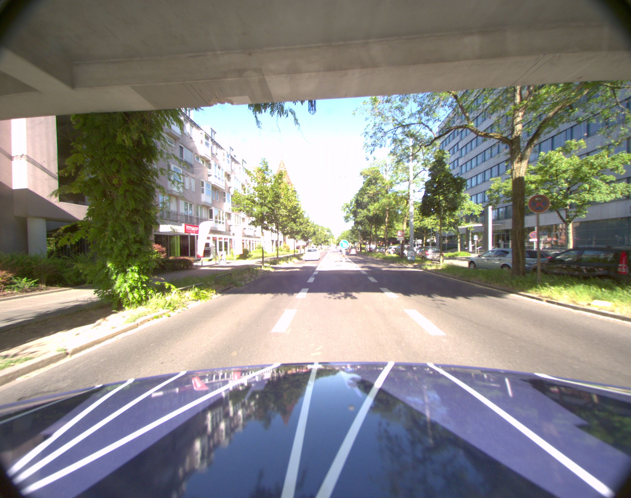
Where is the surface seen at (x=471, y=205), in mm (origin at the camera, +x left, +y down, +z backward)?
(-21361, -6289, -30529)

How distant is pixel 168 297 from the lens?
6.11 m

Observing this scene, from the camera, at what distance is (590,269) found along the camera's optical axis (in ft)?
24.1

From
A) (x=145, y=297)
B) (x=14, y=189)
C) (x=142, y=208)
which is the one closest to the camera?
(x=142, y=208)

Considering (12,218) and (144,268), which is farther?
(12,218)

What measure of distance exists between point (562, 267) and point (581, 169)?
493 inches

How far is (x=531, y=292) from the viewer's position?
22.8 feet

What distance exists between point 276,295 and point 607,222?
35.1 metres

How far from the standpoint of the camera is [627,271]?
21.6 ft

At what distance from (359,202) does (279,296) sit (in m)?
27.4

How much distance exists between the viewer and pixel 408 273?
13.8 m

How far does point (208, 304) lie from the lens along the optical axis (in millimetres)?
7012

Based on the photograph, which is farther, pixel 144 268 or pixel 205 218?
pixel 205 218

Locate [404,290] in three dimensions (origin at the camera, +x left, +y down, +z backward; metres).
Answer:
(-3.32, 1.49, -8.35)

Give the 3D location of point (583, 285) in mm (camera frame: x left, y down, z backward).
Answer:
(-8120, 1049, -6753)

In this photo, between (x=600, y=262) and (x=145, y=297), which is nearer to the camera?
(x=145, y=297)

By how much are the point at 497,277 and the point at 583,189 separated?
15.0m

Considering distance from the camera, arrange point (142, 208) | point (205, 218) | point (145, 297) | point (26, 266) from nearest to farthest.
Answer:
1. point (142, 208)
2. point (145, 297)
3. point (26, 266)
4. point (205, 218)

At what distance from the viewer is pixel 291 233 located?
1117 inches

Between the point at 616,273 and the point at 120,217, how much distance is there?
546 inches

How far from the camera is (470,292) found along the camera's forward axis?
823cm

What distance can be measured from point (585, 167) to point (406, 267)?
13.0 m

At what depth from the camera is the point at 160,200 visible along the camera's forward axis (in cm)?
661
